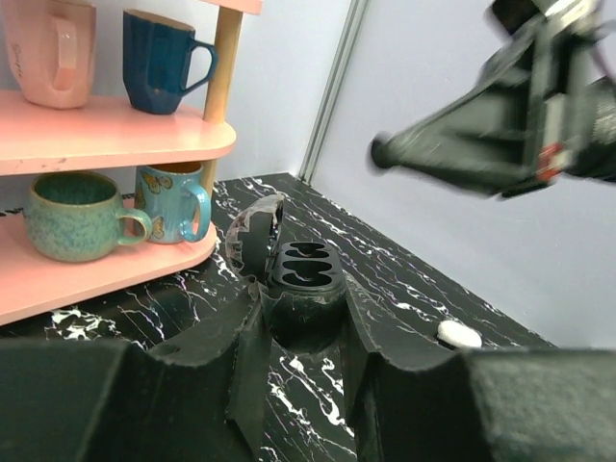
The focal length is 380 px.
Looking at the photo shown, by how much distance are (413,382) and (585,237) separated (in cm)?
77.2

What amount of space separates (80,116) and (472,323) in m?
0.650

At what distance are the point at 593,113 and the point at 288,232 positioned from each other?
54.9cm

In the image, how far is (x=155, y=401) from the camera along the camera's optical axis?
1.43 inches

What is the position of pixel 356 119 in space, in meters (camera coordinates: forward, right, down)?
(0.898, 0.113, -0.275)

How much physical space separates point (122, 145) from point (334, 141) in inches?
25.02

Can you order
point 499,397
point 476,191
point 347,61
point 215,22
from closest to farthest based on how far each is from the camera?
point 499,397 → point 476,191 → point 215,22 → point 347,61

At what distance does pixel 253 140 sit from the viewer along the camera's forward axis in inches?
33.14

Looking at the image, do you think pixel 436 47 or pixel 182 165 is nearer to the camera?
pixel 182 165

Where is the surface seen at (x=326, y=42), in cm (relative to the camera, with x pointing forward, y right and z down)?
(83.5, 3.9, -42.9)

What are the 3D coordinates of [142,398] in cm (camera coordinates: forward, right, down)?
(3.4, -1.5, 1.5)

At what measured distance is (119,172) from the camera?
622mm

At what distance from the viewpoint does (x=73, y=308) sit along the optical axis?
0.437 meters

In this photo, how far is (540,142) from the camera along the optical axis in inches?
8.35

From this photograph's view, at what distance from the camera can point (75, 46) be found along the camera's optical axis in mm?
358

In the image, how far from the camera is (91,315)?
0.437 m

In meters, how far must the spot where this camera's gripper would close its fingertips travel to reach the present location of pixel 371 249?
0.627

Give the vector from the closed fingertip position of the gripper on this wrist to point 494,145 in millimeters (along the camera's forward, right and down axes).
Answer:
(77, 114, -73)

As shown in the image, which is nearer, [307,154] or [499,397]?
[499,397]

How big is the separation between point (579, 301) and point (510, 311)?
11.9 centimetres

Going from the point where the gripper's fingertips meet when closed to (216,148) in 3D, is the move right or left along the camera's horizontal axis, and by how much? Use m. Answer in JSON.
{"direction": "left", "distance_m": 0.113}

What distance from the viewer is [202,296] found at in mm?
515

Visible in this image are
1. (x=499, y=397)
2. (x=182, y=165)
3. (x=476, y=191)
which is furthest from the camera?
(x=182, y=165)

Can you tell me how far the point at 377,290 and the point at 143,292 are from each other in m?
0.372

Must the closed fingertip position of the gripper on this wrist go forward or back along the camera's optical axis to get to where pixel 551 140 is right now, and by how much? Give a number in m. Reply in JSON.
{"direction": "forward", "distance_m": 0.063}

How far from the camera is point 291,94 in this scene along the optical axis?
0.845 meters

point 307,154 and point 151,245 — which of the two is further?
point 307,154
